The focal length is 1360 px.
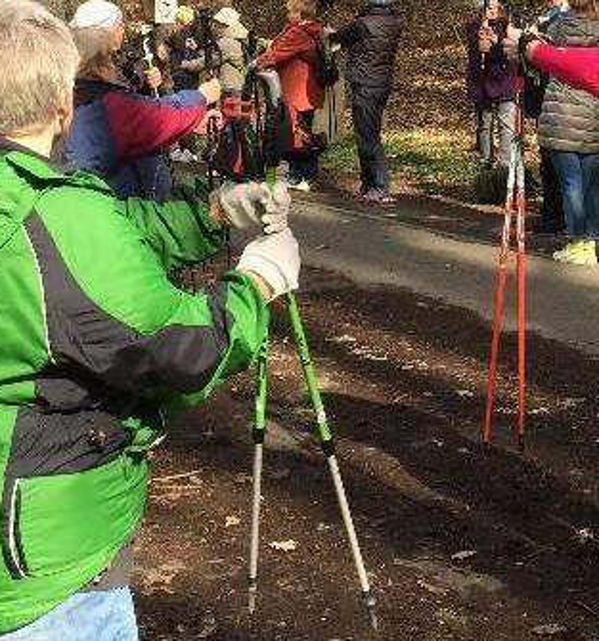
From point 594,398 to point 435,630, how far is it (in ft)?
8.78

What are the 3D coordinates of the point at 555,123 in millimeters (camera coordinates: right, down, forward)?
(1873, -1441, 9906)

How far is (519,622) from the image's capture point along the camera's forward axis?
4.62 meters

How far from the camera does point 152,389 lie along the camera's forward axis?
2.57 meters

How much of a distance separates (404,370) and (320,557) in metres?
2.55

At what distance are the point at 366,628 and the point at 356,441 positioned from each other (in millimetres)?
1858

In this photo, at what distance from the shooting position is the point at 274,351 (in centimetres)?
797

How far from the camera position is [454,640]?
14.8 ft

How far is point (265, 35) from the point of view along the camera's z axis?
25.7m

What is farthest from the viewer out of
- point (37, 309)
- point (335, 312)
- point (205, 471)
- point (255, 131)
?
point (335, 312)

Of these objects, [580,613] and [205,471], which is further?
[205,471]

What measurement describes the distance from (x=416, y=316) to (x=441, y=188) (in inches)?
203

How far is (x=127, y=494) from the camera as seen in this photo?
271 cm

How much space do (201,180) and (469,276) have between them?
20.8 ft

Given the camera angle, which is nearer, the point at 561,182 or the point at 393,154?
the point at 561,182

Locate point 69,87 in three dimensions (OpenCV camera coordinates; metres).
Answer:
(-0.45, -0.46, 2.65)

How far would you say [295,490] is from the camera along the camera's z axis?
5772 millimetres

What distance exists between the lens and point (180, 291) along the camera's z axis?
2634mm

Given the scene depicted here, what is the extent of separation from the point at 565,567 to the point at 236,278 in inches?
105

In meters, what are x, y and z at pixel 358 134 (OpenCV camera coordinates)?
(0.58, -1.82, 13.23)

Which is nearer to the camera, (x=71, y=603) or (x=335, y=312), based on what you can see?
(x=71, y=603)

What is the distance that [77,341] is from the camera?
2.47m

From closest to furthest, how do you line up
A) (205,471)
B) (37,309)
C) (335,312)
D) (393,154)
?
(37,309), (205,471), (335,312), (393,154)
